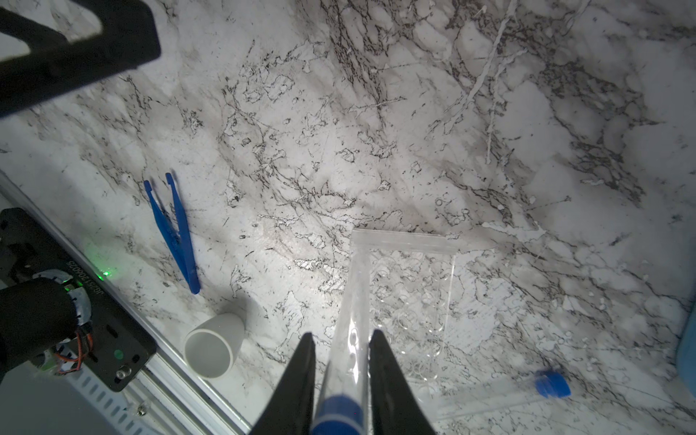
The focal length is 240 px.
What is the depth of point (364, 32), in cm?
18.9
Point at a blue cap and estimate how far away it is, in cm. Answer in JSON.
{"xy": [552, 384], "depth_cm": 19.8}
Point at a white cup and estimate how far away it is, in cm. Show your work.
Position in the image: (214, 342)
Opposite edges: (201, 323), (231, 366)
Size in the image = √((231 - 201)² + (366 - 323)²) = 52 px
True size ≈ 4.4 cm
Distance from the camera = focal length × true size / size in the image = 240 × 4.4 / 52 = 20.3 cm
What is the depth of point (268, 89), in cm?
20.3
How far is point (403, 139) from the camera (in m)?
0.20
